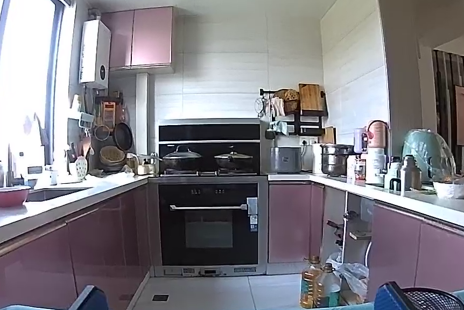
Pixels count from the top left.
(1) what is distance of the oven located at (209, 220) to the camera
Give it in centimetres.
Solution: 246.5 cm
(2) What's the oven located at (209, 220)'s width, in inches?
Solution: 33.4 in
